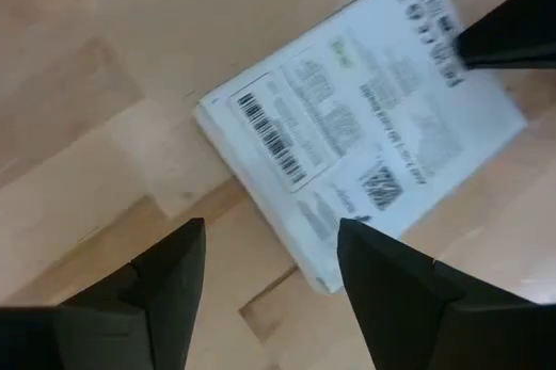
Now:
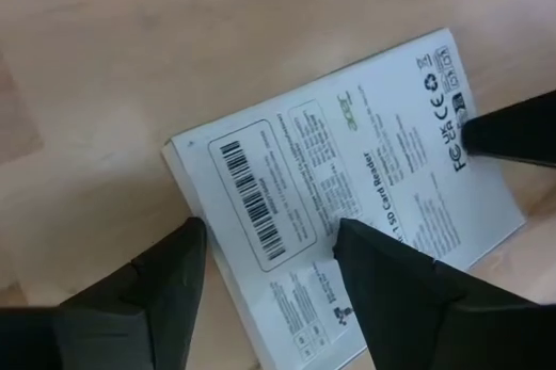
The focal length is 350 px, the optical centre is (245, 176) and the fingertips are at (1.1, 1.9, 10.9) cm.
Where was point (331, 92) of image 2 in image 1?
[323, 38]
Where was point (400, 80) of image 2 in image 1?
[384, 16]
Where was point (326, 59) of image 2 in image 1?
[320, 8]
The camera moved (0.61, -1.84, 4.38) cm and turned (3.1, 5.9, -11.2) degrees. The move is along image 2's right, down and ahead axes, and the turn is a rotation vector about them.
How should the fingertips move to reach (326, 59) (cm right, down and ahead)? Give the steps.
In image 1: (320, 8)
Lens distortion: small, but there's too little parallax to triangulate reliably
Depth by eye ≈ 11.7 cm
Right of the camera = (x - centre x) * depth / focal length = (326 - 245) * 11.7 / 350 = 2.7 cm
Down from the camera = (y - centre y) * depth / focal length = (59 - 176) * 11.7 / 350 = -3.9 cm
Offset = (right, down, depth) - fingertips = (2.7, -3.9, 11.7) - (1.1, 1.9, 10.9) = (1.6, -5.8, 0.8) cm
Is that point where the fingertips would close? no
